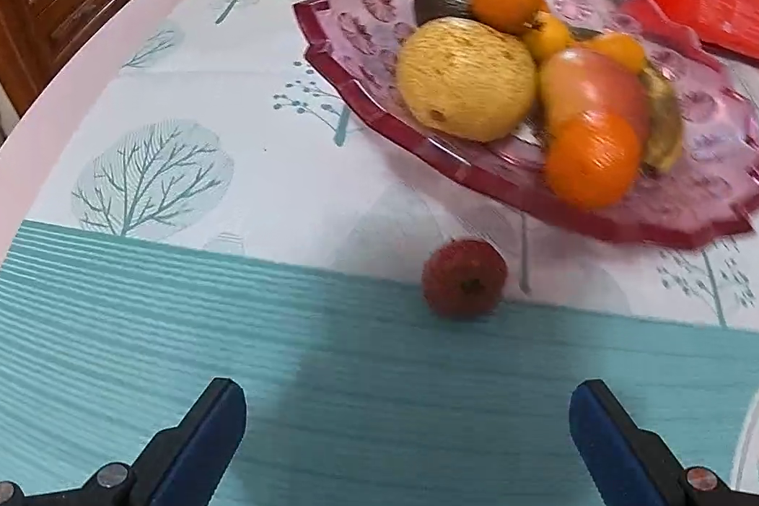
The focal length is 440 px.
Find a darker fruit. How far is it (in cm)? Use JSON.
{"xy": [462, 278], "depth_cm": 17.0}
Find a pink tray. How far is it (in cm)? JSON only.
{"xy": [354, 18], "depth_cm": 21.8}
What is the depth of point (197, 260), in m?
0.190
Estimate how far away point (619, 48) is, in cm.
21.6
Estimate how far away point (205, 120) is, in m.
0.233
